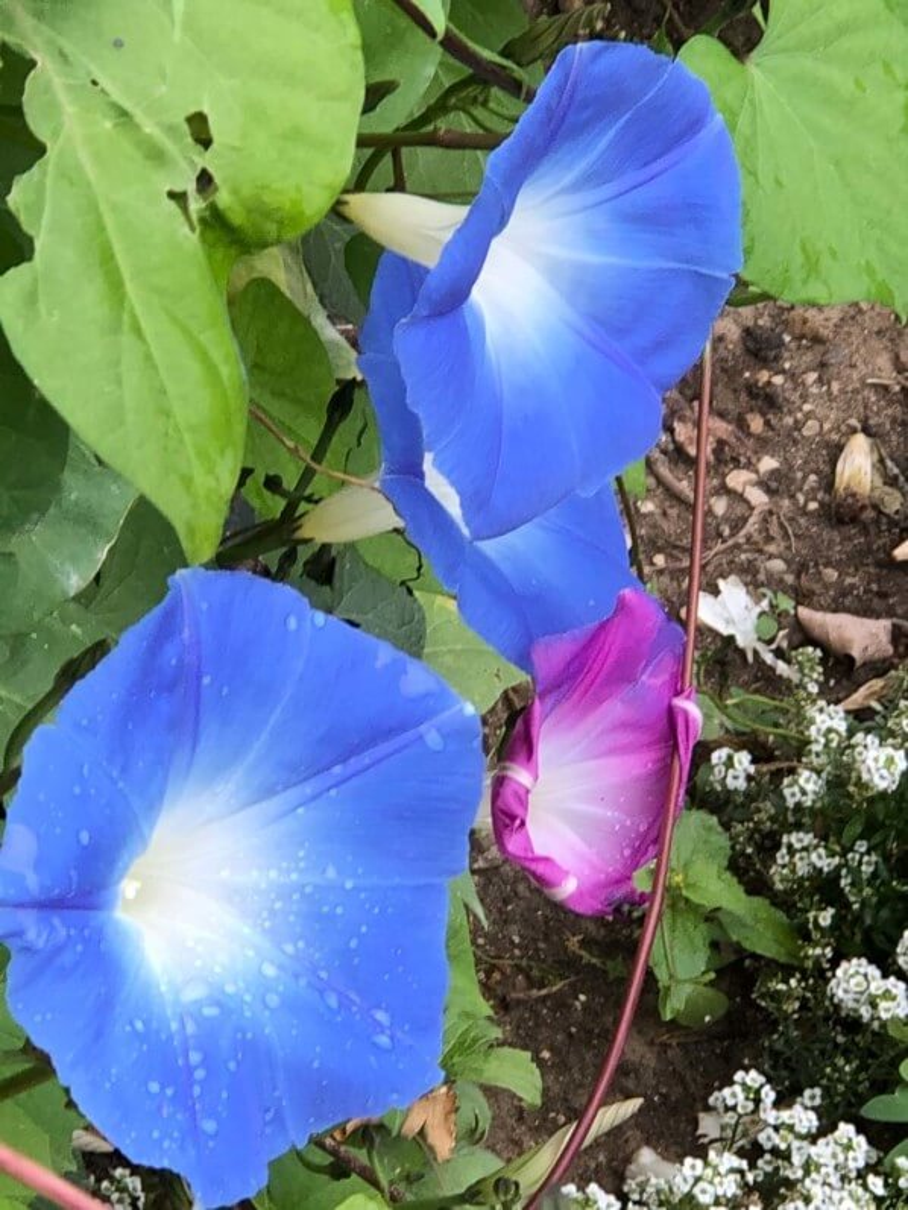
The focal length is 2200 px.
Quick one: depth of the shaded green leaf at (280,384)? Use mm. The camera is 440 mm from the shaded green leaf at (280,384).
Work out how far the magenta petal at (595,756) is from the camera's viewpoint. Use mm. 409 mm.
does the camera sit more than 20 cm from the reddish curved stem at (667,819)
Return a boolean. true
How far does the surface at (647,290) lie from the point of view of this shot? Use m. The surface at (647,290) sits about 0.37 m away.
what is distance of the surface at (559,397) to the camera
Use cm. Its depth is about 36 cm.
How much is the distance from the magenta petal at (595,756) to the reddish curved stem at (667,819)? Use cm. It's about 2 cm.
